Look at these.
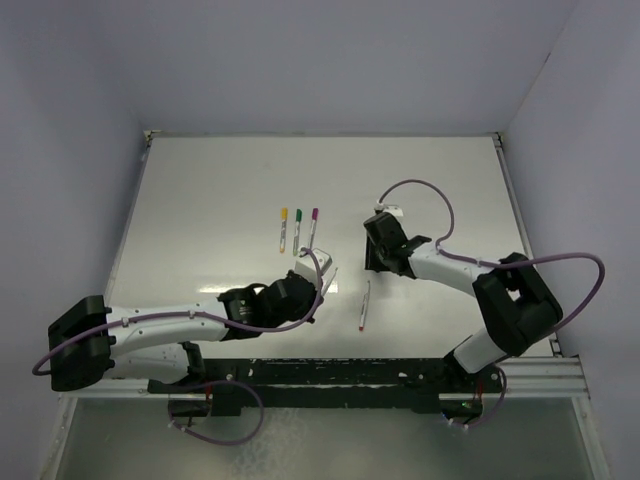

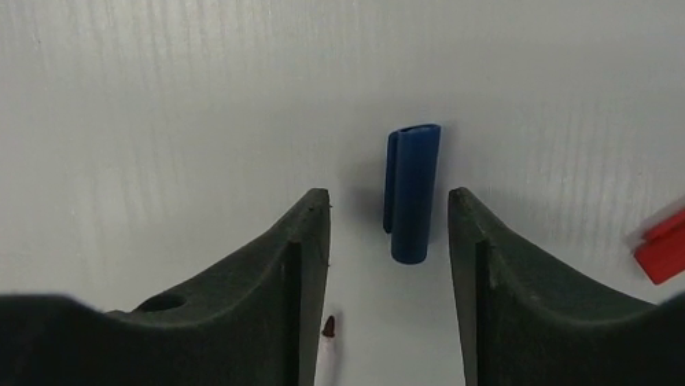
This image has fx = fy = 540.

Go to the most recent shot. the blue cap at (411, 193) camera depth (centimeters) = 15.3
